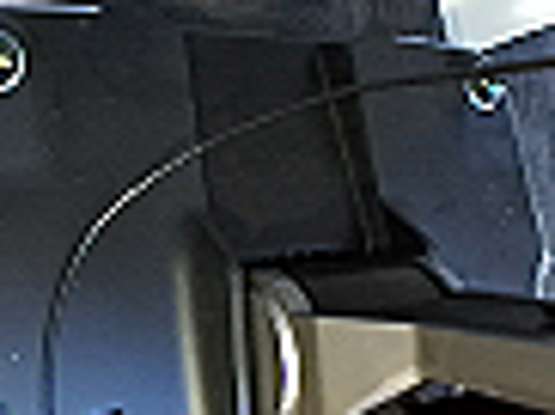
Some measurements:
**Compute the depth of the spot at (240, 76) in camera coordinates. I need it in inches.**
22.4 inches.

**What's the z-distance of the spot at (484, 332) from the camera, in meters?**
0.293 meters.

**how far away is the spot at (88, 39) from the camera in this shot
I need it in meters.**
0.442 meters.

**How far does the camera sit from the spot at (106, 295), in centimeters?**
40.5 centimeters.

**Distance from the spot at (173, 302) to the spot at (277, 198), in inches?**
6.3 inches.

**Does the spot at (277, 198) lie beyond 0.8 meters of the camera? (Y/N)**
N.

